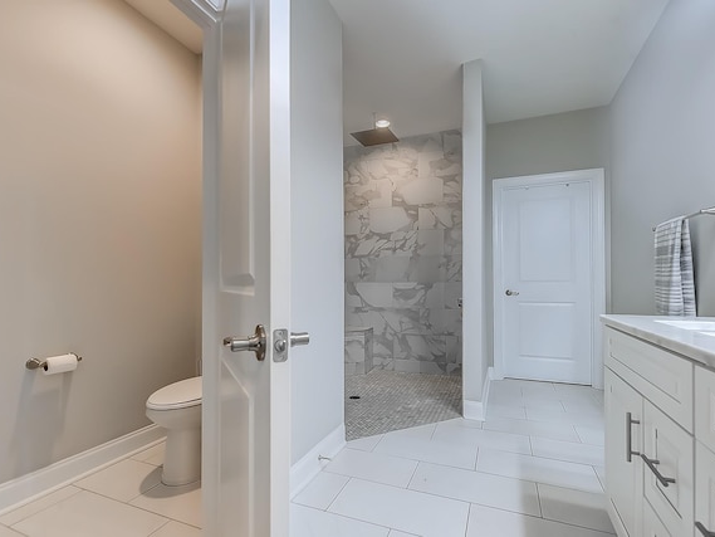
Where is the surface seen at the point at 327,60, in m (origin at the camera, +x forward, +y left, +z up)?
(2.10, 0.18, 1.22)

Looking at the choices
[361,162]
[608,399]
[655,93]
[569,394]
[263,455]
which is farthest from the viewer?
[361,162]

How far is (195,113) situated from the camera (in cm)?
255

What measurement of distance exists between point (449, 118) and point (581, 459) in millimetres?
3107

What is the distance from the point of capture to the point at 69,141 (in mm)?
1857

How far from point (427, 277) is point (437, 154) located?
1397 millimetres

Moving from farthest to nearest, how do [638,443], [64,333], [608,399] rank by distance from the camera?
[64,333]
[608,399]
[638,443]

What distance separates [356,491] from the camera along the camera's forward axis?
1.74 metres

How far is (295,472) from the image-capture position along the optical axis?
1733mm

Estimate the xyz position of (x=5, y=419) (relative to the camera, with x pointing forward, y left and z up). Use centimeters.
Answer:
(159, 162, -69)

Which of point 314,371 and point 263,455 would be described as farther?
point 314,371

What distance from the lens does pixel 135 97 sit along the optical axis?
216 cm

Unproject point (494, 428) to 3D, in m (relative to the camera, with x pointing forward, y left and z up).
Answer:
(2.52, -0.95, -1.11)

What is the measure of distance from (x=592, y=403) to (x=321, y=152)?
9.83 feet

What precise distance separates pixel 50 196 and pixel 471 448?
2733 millimetres

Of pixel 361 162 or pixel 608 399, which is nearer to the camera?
pixel 608 399

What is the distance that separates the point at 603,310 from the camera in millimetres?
3411

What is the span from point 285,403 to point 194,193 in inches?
88.2

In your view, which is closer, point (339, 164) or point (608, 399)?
point (608, 399)

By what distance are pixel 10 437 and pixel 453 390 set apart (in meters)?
3.11

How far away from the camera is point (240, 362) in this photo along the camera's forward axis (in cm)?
86

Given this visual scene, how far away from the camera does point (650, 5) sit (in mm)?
2149

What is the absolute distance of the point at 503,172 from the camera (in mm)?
3706
